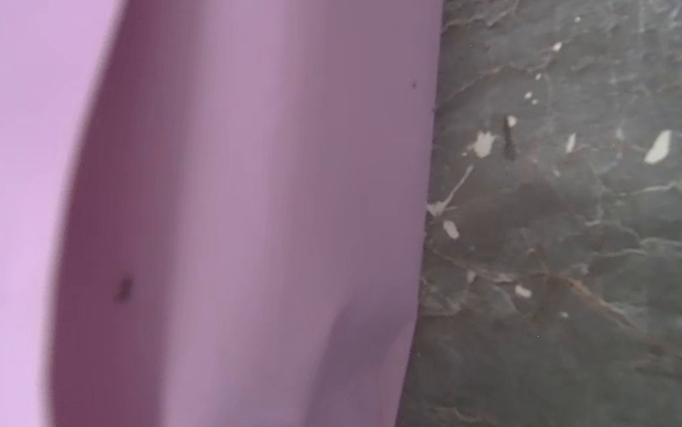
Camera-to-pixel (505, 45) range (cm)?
10 centimetres.
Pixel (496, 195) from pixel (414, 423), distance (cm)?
6 centimetres.
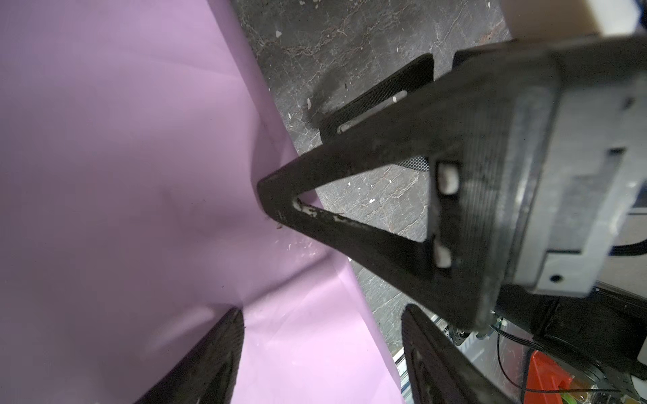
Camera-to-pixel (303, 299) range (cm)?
11 centimetres.
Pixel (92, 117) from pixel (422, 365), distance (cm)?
12 centimetres.
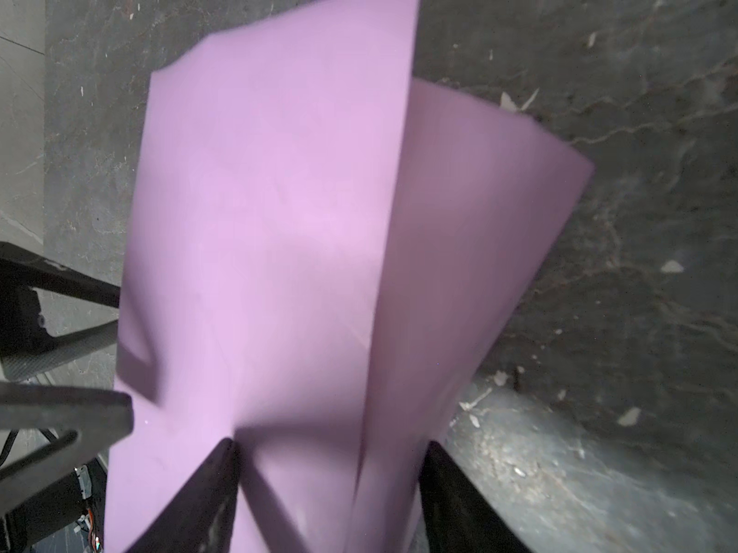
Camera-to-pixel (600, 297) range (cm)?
11 centimetres.
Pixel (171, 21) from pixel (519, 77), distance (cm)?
25 centimetres.
